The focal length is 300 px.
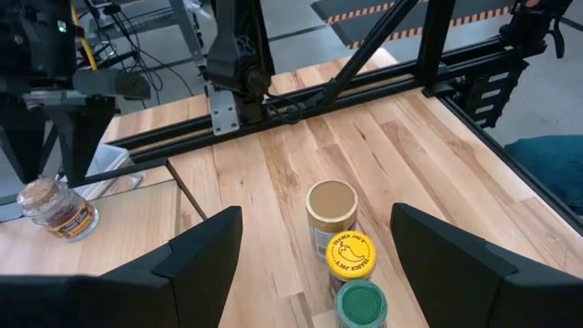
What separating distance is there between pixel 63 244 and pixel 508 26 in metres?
0.896

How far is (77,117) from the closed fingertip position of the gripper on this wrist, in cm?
25.1

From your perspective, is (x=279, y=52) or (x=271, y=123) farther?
(x=279, y=52)

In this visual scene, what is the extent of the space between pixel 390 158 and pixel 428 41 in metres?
0.237

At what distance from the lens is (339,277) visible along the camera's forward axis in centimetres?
28.2

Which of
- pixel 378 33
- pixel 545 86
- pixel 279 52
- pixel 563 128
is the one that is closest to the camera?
pixel 378 33

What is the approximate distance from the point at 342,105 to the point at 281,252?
1.077ft

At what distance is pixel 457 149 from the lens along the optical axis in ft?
1.642

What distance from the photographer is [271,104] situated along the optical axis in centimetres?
60.6

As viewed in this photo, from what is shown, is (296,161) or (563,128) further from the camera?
(563,128)

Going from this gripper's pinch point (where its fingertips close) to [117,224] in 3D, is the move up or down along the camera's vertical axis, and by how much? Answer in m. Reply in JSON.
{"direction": "down", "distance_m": 0.040}

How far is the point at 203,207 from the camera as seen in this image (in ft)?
1.588

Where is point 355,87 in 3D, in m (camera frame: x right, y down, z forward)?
(0.133, -0.172, 0.633)

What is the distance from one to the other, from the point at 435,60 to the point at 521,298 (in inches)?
24.22

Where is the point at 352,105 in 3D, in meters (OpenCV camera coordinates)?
(0.121, -0.127, 0.605)

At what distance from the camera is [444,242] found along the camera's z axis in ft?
0.246

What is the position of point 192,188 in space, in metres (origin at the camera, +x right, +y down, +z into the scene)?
(-0.176, 0.037, 0.513)

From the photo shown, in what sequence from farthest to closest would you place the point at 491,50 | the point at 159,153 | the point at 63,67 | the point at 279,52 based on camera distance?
the point at 279,52
the point at 491,50
the point at 159,153
the point at 63,67

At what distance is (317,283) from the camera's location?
0.381m

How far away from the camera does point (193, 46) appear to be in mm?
1987

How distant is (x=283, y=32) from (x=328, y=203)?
8.092ft

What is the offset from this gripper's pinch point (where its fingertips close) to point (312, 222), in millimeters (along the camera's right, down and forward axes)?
(11, 44, 225)

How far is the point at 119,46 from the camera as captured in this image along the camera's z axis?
2.420 m

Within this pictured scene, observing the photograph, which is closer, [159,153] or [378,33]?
[378,33]

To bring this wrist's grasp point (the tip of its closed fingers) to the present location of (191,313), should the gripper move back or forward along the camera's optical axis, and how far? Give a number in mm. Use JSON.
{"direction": "back", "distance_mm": 44}

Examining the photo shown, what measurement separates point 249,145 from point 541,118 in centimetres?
175.5

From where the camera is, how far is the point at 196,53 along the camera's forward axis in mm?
2033
